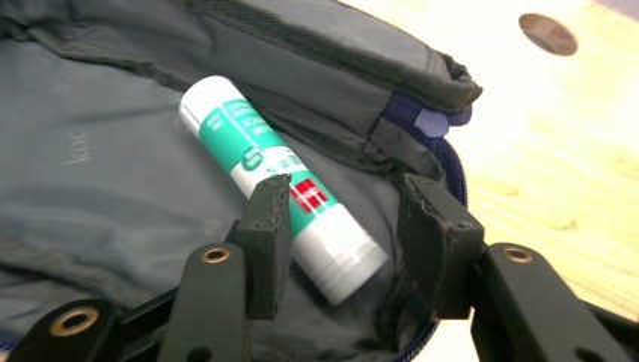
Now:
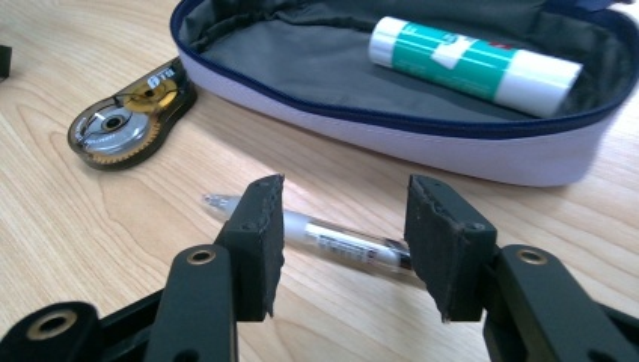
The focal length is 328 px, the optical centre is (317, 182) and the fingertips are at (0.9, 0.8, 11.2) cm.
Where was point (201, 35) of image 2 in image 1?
out of view
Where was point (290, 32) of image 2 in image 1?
[54, 69]
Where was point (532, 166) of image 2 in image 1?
out of view
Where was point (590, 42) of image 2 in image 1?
[425, 169]
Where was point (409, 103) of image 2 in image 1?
[213, 227]
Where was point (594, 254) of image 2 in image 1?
out of view
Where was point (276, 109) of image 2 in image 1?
out of view
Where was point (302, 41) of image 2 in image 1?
[74, 89]
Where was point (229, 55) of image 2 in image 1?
out of view
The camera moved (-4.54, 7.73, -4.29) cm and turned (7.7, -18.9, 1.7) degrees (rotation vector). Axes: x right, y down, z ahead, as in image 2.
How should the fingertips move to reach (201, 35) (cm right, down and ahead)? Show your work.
Same point in image 1: out of view, so can't triangulate
Depth ≈ 19.7 cm
Right of the camera ≈ -7.1 cm
Down from the camera ≈ -8.9 cm
From the fingertips = (right, down, depth) - fingertips = (-7.1, -8.9, 19.7) - (0.9, 0.8, 11.2) = (-8.0, -9.7, 8.5) cm
Would the fingertips close on that exact spot? no
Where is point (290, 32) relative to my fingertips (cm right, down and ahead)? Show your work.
Same point in image 1: (54, 69)
Lens distortion: small
Corrected for the turn = (54, 69) rotated by (-7.7, 18.9, -1.7) degrees = (202, 136)
Parallax in y = 136 - 32 = 104 px
Pixels from centre = 136 - 182 = -46 px
Depth = (focal length × move down - pixels from centre × move ahead) / parallax = (328 × 7.73 - (-46) × (-4.29)) / 104 = (2535.44 - 197.34) / 104 = 2338.1 / 104 = 22.5 cm
Right of the camera = (x - centre x) × depth / focal length = (290 - 317) × 22.5 / 328 = -1.9 cm
Down from the camera = (y - centre y) × depth / focal length = (32 - 182) × 22.5 / 328 = -10.3 cm
From the fingertips = (right, down, depth) - fingertips = (-1.9, -10.3, 22.5) - (0.9, 0.8, 11.2) = (-2.8, -11.1, 11.3) cm
Would the fingertips close on that exact spot? no
